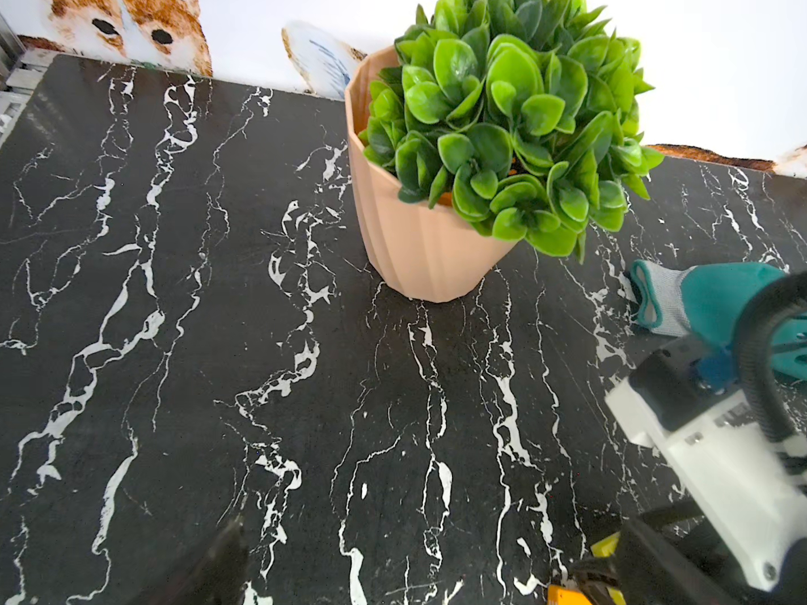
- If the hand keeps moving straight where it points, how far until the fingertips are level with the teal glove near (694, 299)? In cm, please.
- roughly 25.6 cm
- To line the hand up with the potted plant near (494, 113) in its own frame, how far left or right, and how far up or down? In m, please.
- 0.026 m right, 0.092 m up
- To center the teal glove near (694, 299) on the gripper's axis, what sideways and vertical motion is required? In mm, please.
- 235 mm right, 45 mm down
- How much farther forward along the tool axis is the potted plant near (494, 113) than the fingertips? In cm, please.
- roughly 12.4 cm
